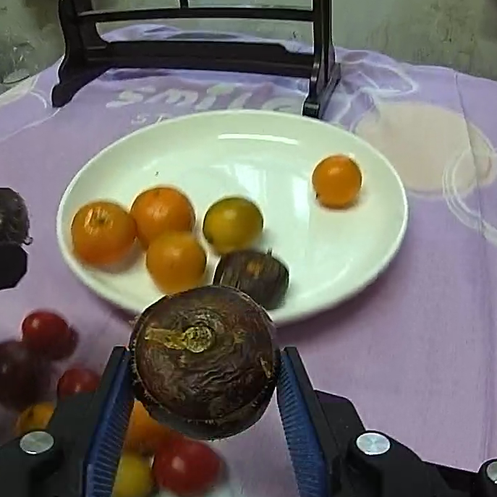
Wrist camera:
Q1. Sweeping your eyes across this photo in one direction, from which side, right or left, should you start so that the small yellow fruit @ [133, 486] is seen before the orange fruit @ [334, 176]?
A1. Left.

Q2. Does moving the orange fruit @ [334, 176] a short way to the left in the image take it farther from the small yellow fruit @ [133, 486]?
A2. No.

